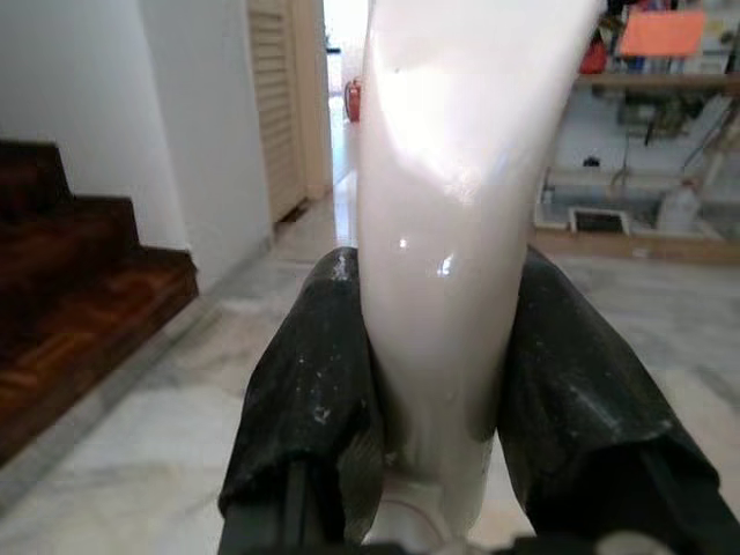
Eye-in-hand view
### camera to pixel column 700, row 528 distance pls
2.5 in from the camera.

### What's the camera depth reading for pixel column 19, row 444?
It's roughly 35.2 in from the lens.

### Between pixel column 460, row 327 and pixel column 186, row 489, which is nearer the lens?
It looks like pixel column 460, row 327 is nearer.

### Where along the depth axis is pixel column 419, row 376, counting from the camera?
Its depth is about 2.4 in.

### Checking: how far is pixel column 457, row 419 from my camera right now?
2.6 in, roughly.

